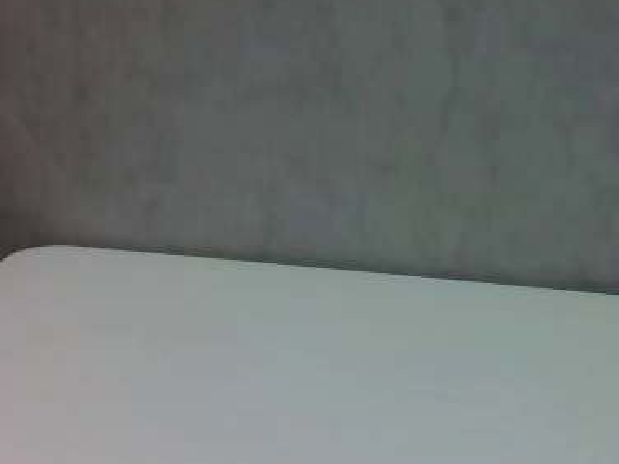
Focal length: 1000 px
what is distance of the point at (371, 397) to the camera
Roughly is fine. 47 cm
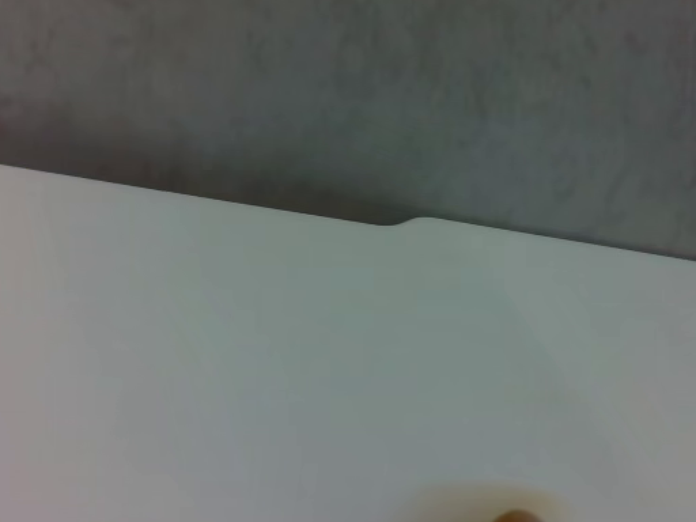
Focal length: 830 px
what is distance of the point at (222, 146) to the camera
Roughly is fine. 54 cm
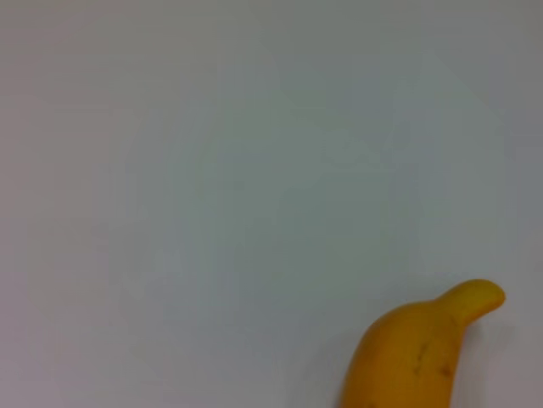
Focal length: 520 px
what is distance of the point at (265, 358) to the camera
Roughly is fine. 23 cm
